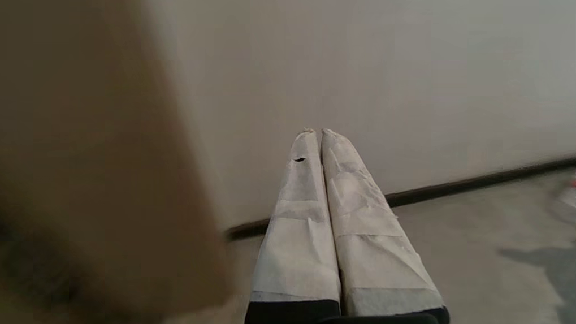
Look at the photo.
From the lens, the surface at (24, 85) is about 331mm away.
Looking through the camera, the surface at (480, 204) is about 905mm away.
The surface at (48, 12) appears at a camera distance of 290mm.
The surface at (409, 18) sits 542mm from the camera.
